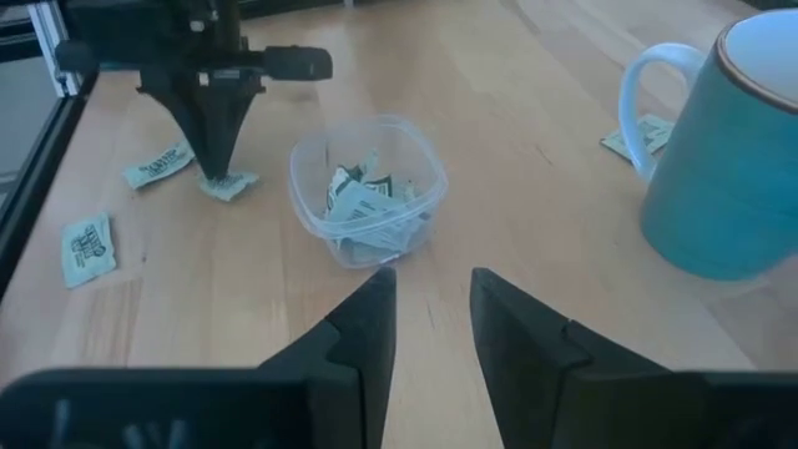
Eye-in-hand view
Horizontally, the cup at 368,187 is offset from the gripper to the left.
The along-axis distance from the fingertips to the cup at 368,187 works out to 134 millimeters.
